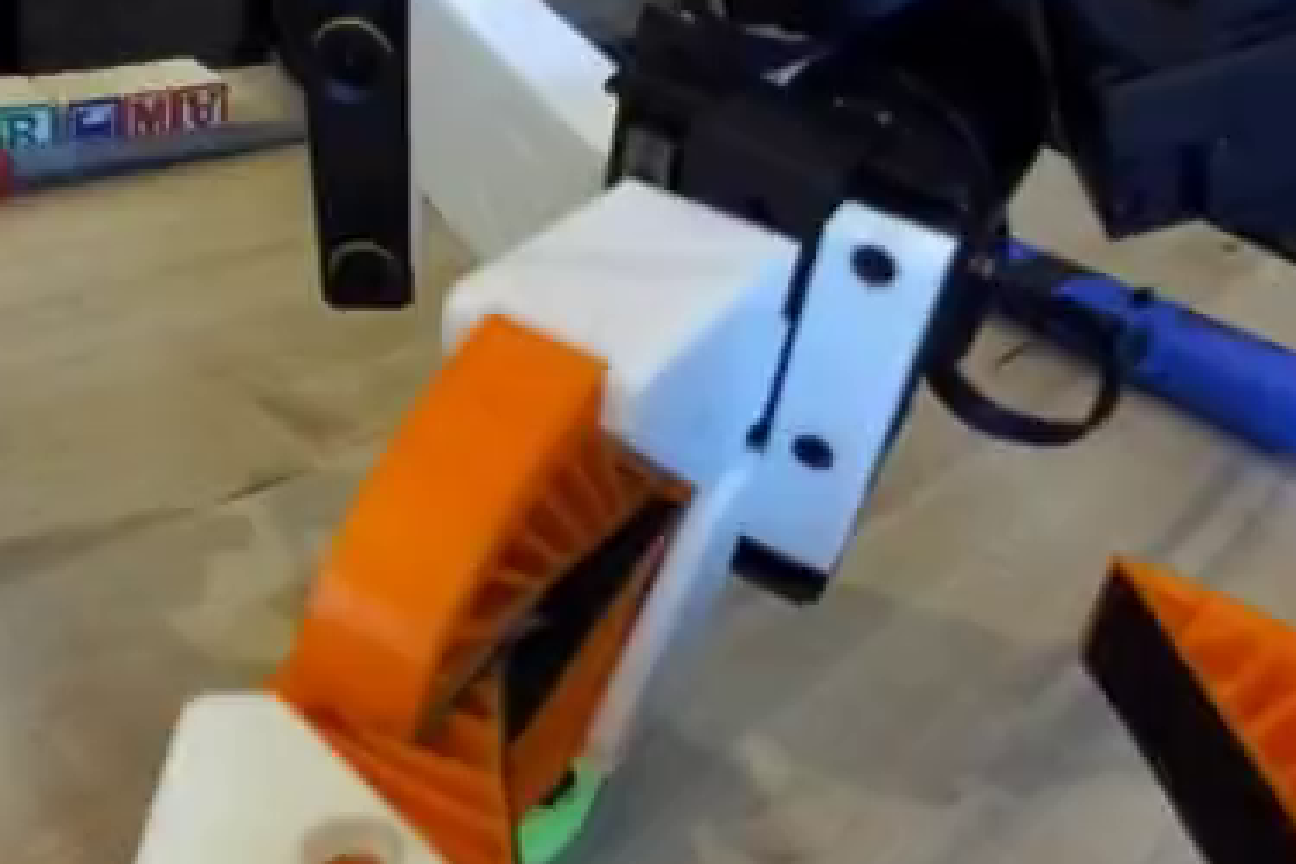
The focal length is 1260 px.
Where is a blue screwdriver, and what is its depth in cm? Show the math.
Location: (1266, 395)
Edges: (1184, 410), (1222, 325)
Size in the image = √((1222 - 1184)² + (410 - 325)²) = 93 px
Actual size ≈ 4.4 cm
Distance = focal length × actual size / size in the image = 1260 × 4.4 / 93 = 59.6 cm
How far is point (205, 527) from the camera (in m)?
0.41
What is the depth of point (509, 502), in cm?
14.2
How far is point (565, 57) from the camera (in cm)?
25.9
